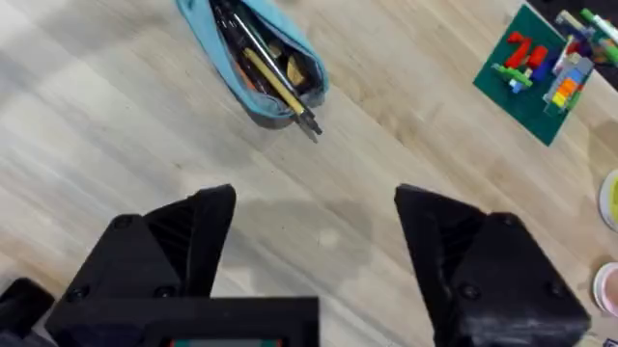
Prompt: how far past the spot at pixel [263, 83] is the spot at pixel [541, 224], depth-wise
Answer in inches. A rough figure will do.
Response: Depth difference is 4 inches.

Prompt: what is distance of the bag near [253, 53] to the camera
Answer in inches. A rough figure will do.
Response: Depth: 17 inches.

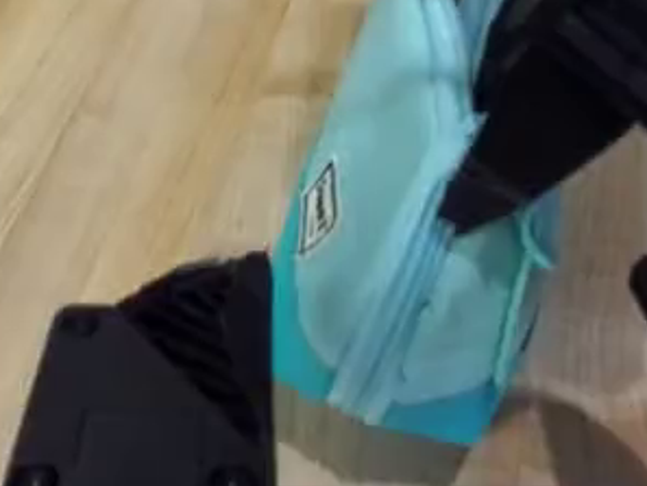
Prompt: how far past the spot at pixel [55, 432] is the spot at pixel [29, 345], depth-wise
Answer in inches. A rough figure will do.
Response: Depth difference is 7 inches.

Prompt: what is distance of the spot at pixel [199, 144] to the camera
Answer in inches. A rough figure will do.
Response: Depth: 15 inches.

